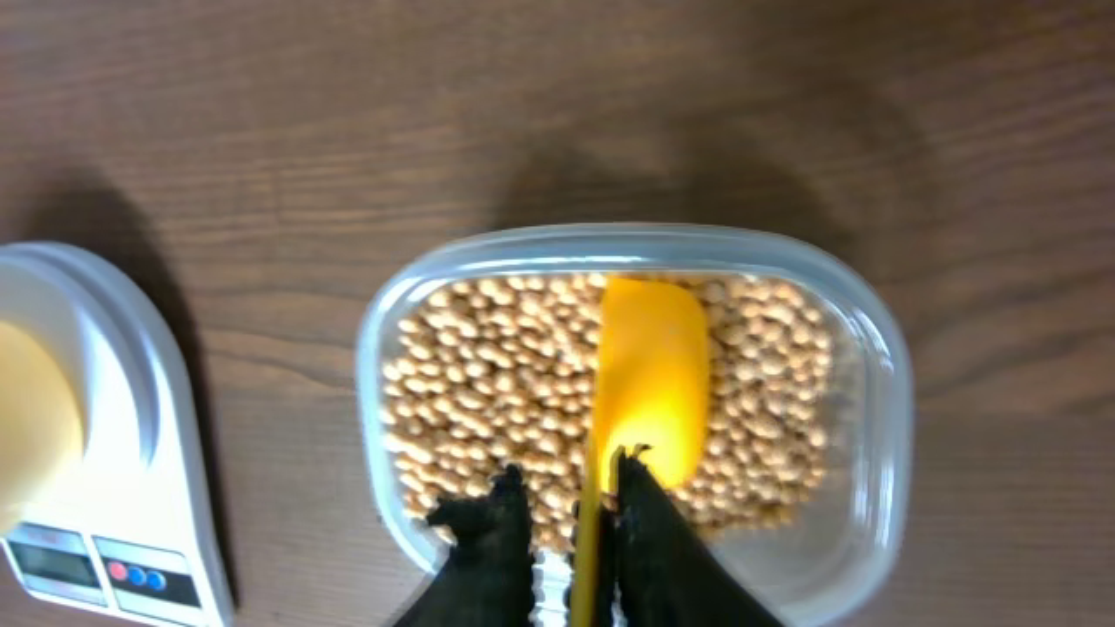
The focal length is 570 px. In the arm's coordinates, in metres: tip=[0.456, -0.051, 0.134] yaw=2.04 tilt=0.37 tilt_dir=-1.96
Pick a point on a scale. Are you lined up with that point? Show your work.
Scale: at (110, 549)
Where the gripper would land: (613, 398)
Gap right in the image ~ -0.291 m
Gap up in the image ~ -0.132 m
Image right, in the arm's axes = (cos(yaw), sin(yaw)) = (cos(2.04), sin(2.04)) = (-0.452, 0.892)
Image up, in the arm's axes = (-sin(yaw), cos(yaw)) = (-0.892, -0.452)
Move = gap right * image right + gap up * image up = -0.291 * (-0.452, 0.892) + (-0.132) * (-0.892, -0.452) = (0.249, -0.200) m
New position = tip + move = (0.456, -0.051) + (0.249, -0.200) = (0.705, -0.251) m
Distance to move = sqrt(0.249**2 + (-0.200)**2) = 0.319 m
Lined up (within 0.02 m)? 0.319 >= 0.02, so no
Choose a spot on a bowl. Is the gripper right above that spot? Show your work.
Bowl: at (814, 565)
Where the gripper would land: (613, 398)
Gap right in the image ~ 0.059 m
Gap up in the image ~ -0.051 m
Image right, in the arm's axes = (cos(yaw), sin(yaw)) = (cos(2.04), sin(2.04)) = (-0.452, 0.892)
Image up, in the arm's axes = (-sin(yaw), cos(yaw)) = (-0.892, -0.452)
Move = gap right * image right + gap up * image up = 0.059 * (-0.452, 0.892) + (-0.051) * (-0.892, -0.452) = (0.019, 0.076) m
New position = tip + move = (0.456, -0.051) + (0.019, 0.076) = (0.475, 0.025) m
Distance to move = sqrt(0.019**2 + 0.076**2) = 0.078 m
Lined up (within 0.02 m)? 0.078 >= 0.02, so no
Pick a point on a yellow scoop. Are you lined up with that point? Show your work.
Yellow scoop: at (652, 375)
Where the gripper would land: (613, 398)
Gap right in the image ~ 0.010 m
Gap up in the image ~ 0.006 m
Image right, in the arm's axes = (cos(yaw), sin(yaw)) = (cos(2.04), sin(2.04)) = (-0.452, 0.892)
Image up, in the arm's axes = (-sin(yaw), cos(yaw)) = (-0.892, -0.452)
Move = gap right * image right + gap up * image up = 0.010 * (-0.452, 0.892) + 0.006 * (-0.892, -0.452) = (-0.010, 0.006) m
New position = tip + move = (0.456, -0.051) + (-0.010, 0.006) = (0.446, -0.045) m
Distance to move = sqrt((-0.010)**2 + 0.006**2) = 0.012 m
Lined up (within 0.02 m)? 0.012 < 0.02, so yes
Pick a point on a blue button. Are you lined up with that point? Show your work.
Blue button: at (157, 580)
Where the gripper would land: (613, 398)
Gap right in the image ~ -0.264 m
Gap up in the image ~ -0.149 m
Image right, in the arm's axes = (cos(yaw), sin(yaw)) = (cos(2.04), sin(2.04)) = (-0.452, 0.892)
Image up, in the arm's axes = (-sin(yaw), cos(yaw)) = (-0.892, -0.452)
Move = gap right * image right + gap up * image up = -0.264 * (-0.452, 0.892) + (-0.149) * (-0.892, -0.452) = (0.252, -0.168) m
New position = tip + move = (0.456, -0.051) + (0.252, -0.168) = (0.708, -0.219) m
Distance to move = sqrt(0.252**2 + (-0.168)**2) = 0.303 m
Lined up (within 0.02 m)? 0.303 >= 0.02, so no
